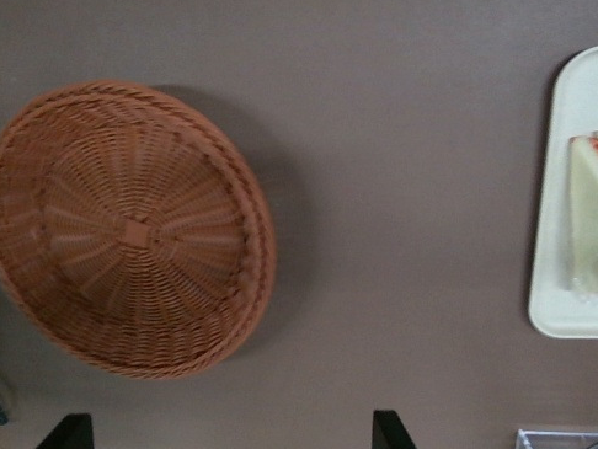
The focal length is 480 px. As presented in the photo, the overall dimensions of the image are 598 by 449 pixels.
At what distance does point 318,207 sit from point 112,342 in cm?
26.7

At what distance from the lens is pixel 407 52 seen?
16.67 inches

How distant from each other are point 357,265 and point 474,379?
0.181 metres

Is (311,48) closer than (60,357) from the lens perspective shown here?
Yes

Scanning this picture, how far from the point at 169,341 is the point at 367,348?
0.214 m

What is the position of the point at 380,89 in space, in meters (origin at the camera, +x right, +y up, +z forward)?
(0.073, 0.120, 0.434)

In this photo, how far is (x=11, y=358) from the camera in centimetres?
57.5

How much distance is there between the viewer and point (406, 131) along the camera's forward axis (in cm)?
44.1

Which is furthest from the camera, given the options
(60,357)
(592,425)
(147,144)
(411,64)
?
(60,357)

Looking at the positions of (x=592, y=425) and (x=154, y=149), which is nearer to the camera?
(x=154, y=149)

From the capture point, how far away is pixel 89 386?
0.572 meters

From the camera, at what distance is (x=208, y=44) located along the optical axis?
1.450ft

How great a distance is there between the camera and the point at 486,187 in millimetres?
447

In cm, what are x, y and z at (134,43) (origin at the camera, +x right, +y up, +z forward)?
(-15.2, 16.6, 45.0)

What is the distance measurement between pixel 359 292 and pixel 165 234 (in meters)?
0.206

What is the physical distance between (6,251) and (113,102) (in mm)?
197

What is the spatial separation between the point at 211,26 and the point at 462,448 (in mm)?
515

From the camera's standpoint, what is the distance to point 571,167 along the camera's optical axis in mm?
428

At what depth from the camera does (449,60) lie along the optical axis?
1.382 ft

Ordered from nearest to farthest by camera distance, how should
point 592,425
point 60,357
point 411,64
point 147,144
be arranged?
point 411,64 < point 147,144 < point 592,425 < point 60,357

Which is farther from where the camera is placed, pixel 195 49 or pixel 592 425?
pixel 592 425

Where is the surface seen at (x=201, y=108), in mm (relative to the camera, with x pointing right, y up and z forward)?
(-92, 108, 458)

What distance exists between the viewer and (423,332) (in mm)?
495
